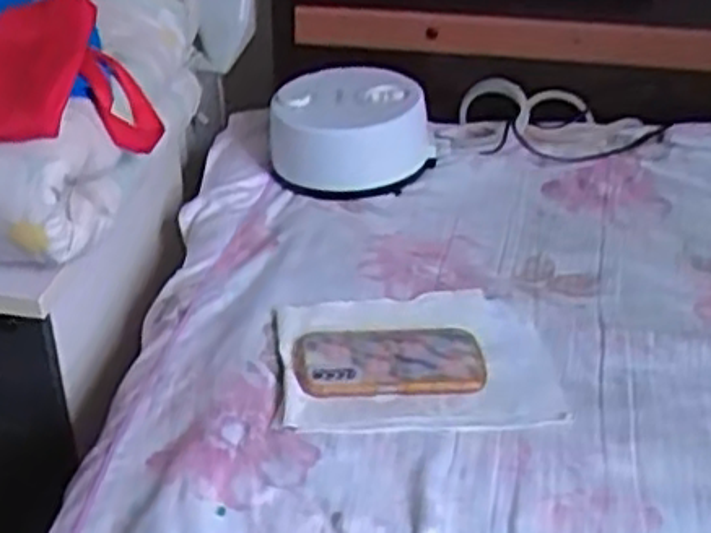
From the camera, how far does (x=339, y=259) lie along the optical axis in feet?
3.360

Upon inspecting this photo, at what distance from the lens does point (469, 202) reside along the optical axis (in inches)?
46.45

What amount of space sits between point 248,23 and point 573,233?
54.2 cm

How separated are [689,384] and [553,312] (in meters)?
0.157

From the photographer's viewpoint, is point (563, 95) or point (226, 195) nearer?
point (226, 195)

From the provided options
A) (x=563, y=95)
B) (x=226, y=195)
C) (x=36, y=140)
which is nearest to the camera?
(x=36, y=140)

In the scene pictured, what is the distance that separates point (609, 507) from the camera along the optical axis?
75.3 cm

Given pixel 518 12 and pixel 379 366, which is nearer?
pixel 379 366

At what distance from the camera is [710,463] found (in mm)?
779

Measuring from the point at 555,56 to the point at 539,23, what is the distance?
0.104 meters

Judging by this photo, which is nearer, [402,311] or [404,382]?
[404,382]

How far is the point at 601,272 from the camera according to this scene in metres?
1.068

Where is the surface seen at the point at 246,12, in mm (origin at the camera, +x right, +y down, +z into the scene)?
(-148, -344, 1255)

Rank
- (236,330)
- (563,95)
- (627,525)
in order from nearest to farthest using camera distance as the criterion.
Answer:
(627,525), (236,330), (563,95)

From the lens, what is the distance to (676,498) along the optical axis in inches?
29.71

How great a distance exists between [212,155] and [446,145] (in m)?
0.321

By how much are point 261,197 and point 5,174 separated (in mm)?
386

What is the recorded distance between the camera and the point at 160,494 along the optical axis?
28.43 inches

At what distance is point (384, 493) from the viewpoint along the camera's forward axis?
2.408 ft

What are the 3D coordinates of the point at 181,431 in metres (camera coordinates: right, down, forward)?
(-0.152, 0.144, 0.808)

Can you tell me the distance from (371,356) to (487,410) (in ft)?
0.377

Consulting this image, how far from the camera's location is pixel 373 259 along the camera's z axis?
1003 millimetres

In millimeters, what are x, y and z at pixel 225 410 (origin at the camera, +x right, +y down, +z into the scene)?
(-114, 126, 809)
